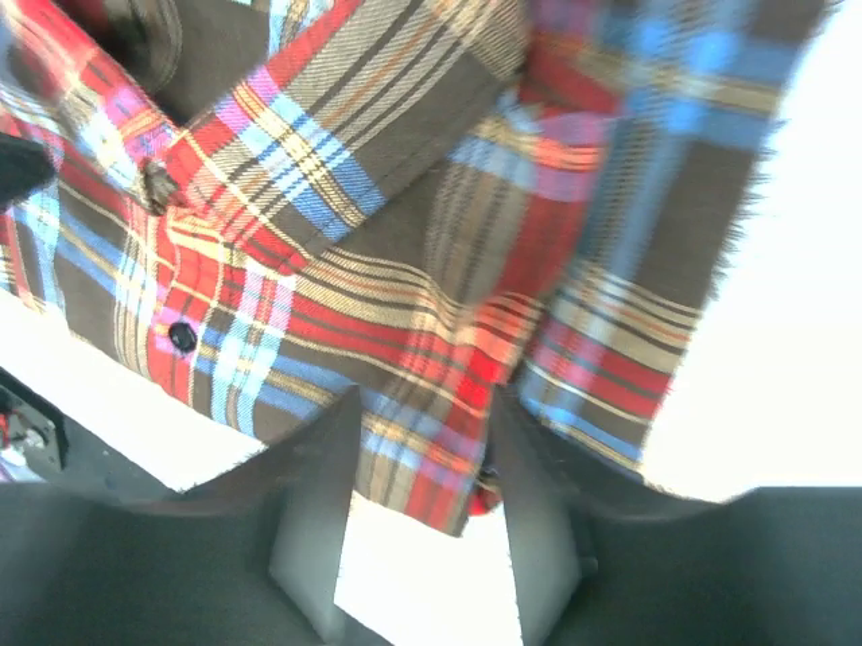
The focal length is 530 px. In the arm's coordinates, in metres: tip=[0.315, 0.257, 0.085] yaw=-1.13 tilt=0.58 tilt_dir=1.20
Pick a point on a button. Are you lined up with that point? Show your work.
Button: at (181, 333)
Where the gripper would land: (469, 345)
Gap right in the image ≈ -0.109 m
Gap up in the image ≈ -0.008 m (measured parallel to the ground, though from here the point appears above the landing spot)
Image right, in the arm's axes = (cos(yaw), sin(yaw)) = (cos(-1.13), sin(-1.13)) = (0.427, -0.904)
Image up, in the arm's axes = (-sin(yaw), cos(yaw)) = (0.904, 0.427)
Move = gap right · image right + gap up · image up = -0.109 · (0.427, -0.904) + (-0.008) · (0.904, 0.427) = (-0.054, 0.095) m
New position = tip + move = (0.315, 0.257) + (-0.054, 0.095) = (0.261, 0.352) m
Length of the move = √((-0.054)² + 0.095²) = 0.109 m
Lined up (within 0.02 m)? 0.109 ≥ 0.02, so no
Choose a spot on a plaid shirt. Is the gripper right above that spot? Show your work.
Plaid shirt: at (408, 201)
Where the gripper would land: (469, 345)
Gap right in the image ≈ -0.014 m
Gap up in the image ≈ 0.050 m
Image right, in the arm's axes = (cos(yaw), sin(yaw)) = (cos(-1.13), sin(-1.13)) = (0.427, -0.904)
Image up, in the arm's axes = (-sin(yaw), cos(yaw)) = (0.904, 0.427)
Move = gap right · image right + gap up · image up = -0.014 · (0.427, -0.904) + 0.050 · (0.904, 0.427) = (0.039, 0.034) m
New position = tip + move = (0.315, 0.257) + (0.039, 0.034) = (0.354, 0.291) m
Length of the move = √(0.039² + 0.034²) = 0.052 m
Lined up (within 0.02 m)? 0.052 ≥ 0.02, so no
